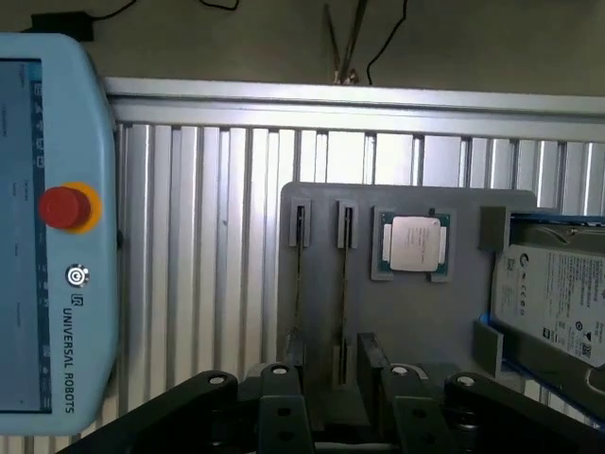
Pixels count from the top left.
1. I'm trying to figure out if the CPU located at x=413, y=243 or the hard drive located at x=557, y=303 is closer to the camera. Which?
the hard drive
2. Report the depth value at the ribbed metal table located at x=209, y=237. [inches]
~12.3 inches
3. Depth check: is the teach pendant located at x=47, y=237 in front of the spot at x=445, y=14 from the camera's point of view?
yes
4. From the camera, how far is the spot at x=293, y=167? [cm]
~31.0 centimeters
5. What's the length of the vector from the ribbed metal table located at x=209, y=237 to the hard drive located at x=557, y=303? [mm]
~252 millimeters
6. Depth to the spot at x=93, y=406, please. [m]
~0.278 meters
